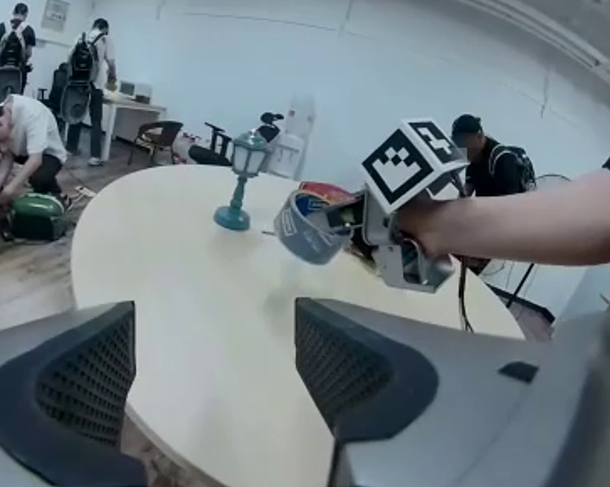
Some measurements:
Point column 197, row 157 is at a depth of 2.22m.
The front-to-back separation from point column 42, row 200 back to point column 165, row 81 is 1.75m.
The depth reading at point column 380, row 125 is 2.72m.
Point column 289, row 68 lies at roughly 2.56m from the camera.
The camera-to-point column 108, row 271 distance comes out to 0.25m.
